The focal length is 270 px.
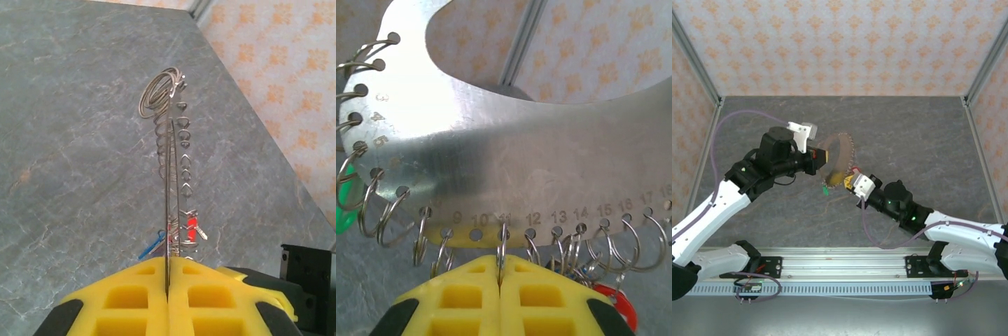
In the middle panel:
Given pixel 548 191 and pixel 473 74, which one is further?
pixel 473 74

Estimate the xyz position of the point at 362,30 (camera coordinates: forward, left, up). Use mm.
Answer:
(571, 301, 291)

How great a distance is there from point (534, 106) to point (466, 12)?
681 millimetres

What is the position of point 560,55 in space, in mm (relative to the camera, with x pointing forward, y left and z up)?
(734, -152, 303)

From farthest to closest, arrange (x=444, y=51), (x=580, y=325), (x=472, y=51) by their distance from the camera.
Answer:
(x=472, y=51)
(x=444, y=51)
(x=580, y=325)

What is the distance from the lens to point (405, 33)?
0.09m

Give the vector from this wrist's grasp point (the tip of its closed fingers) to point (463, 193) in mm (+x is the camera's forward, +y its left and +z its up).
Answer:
(2, 14, 26)

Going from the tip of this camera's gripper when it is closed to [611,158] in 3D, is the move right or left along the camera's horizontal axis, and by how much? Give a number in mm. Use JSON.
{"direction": "right", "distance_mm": 41}

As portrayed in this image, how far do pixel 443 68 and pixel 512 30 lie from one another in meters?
0.23

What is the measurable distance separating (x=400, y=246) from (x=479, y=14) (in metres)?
0.62

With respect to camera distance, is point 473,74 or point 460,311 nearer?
point 460,311

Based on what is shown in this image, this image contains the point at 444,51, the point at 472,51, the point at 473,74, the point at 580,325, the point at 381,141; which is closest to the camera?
the point at 580,325

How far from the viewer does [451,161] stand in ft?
0.32

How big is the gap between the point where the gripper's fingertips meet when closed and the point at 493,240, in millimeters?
10

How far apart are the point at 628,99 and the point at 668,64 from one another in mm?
551

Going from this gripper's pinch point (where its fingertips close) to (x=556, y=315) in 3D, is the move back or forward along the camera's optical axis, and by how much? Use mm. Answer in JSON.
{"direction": "back", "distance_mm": 35}

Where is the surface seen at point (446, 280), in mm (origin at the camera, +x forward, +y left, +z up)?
(72, 15, -30)

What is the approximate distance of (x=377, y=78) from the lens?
0.09m

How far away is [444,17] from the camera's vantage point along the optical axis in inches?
25.38

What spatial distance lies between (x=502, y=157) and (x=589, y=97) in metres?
0.65

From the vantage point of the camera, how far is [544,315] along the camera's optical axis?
58 millimetres

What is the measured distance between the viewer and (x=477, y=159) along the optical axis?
97 millimetres

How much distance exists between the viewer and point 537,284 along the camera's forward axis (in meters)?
0.07

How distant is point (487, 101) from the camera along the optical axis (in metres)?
0.10

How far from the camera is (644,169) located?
10.6 cm

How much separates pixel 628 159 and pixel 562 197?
0.100 feet

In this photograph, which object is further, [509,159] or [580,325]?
[509,159]
